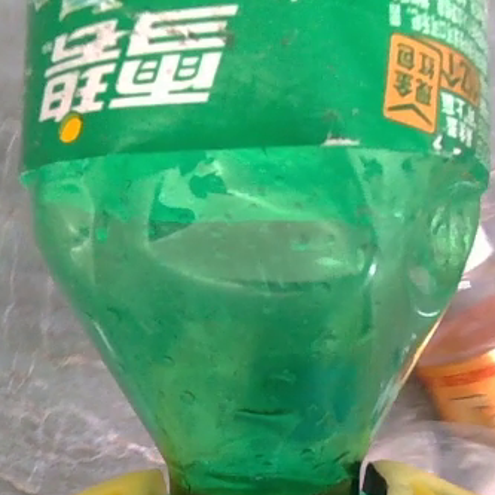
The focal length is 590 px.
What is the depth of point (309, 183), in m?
0.063
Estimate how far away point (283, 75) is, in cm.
6.1
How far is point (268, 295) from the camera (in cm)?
6.4
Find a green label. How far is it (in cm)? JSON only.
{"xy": [179, 37], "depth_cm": 6.2}
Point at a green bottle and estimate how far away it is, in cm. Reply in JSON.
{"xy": [254, 147], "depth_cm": 6.2}
